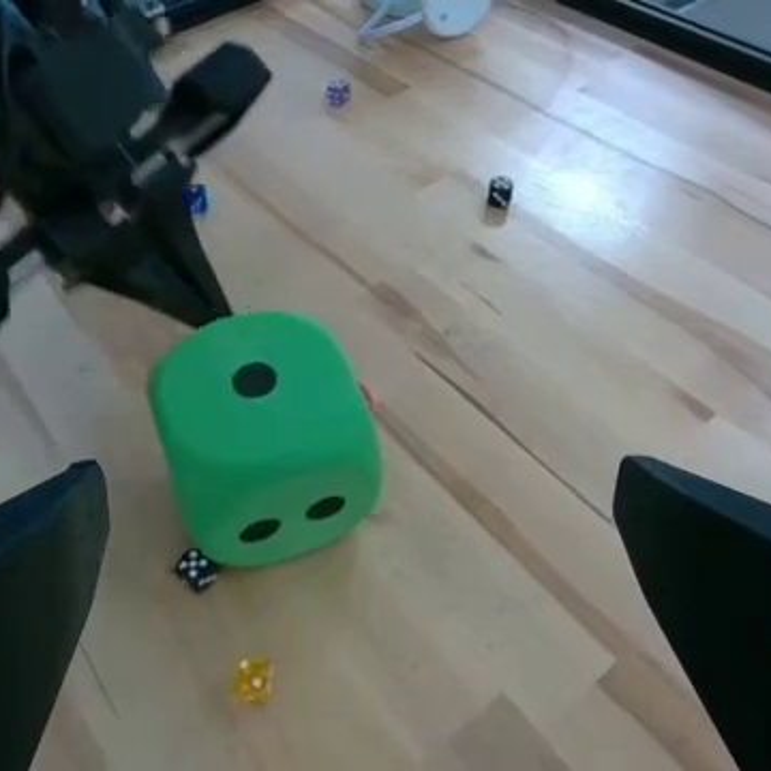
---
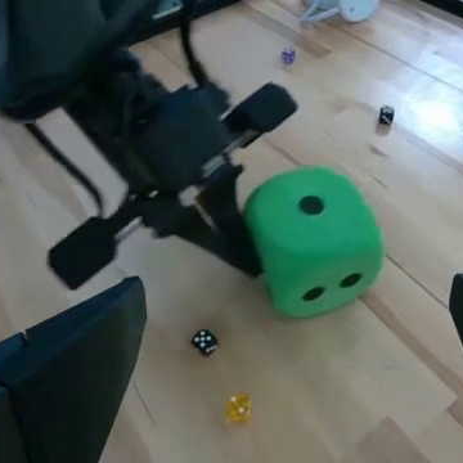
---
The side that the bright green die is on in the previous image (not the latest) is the left.
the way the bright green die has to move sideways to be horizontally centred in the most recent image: left.
